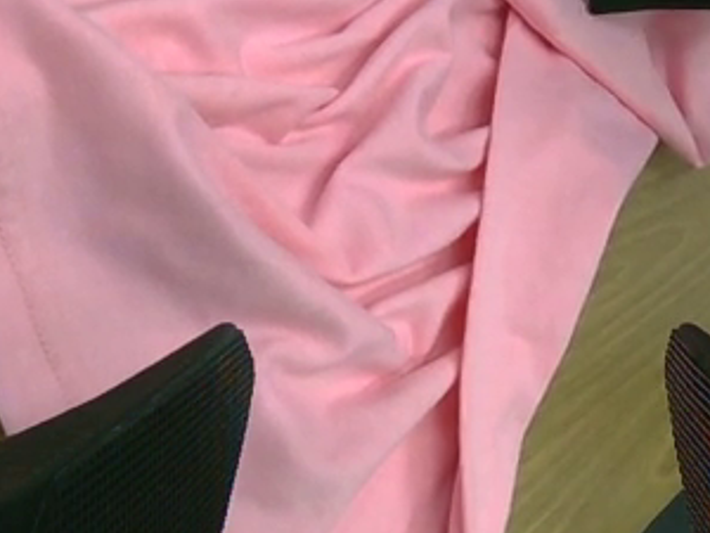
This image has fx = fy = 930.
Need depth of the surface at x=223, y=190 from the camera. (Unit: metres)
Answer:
0.262 metres
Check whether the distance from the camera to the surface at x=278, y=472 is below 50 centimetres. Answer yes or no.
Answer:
yes
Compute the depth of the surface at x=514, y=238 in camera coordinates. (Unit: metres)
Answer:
0.339 metres
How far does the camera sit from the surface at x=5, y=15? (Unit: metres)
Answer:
0.230 metres
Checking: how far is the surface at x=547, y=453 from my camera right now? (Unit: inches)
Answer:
14.7 inches
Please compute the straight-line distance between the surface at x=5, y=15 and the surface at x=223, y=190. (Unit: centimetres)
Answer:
6.8 centimetres
